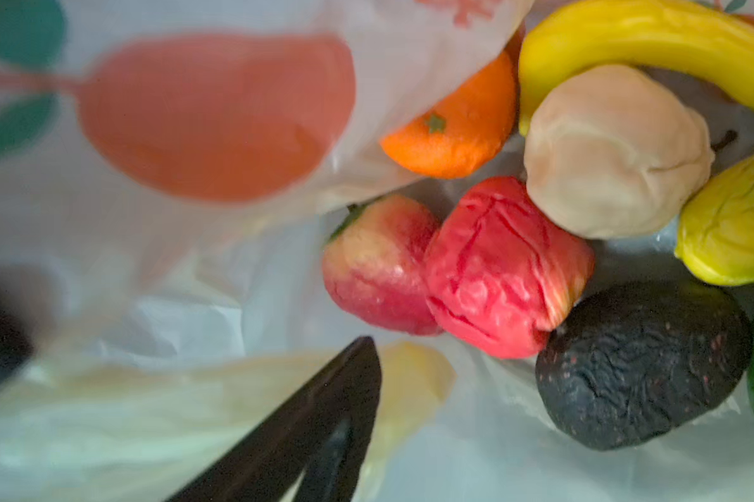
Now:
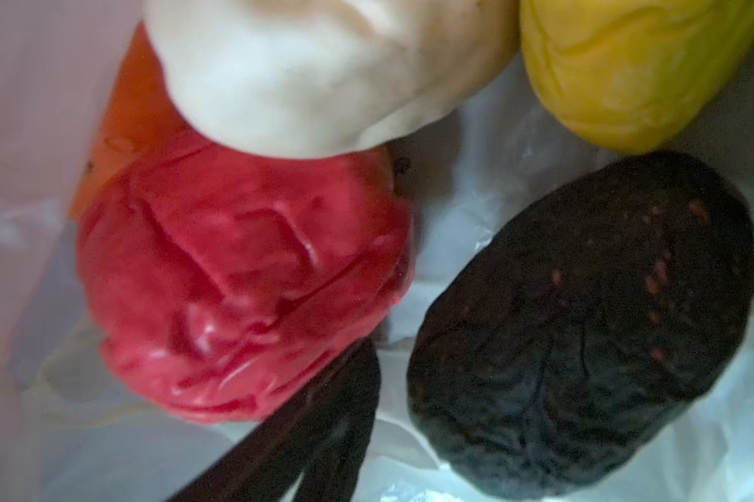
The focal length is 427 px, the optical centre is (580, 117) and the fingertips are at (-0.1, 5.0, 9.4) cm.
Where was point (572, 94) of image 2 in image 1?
[707, 251]
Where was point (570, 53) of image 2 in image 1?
[722, 240]
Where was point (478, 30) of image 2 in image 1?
[674, 209]
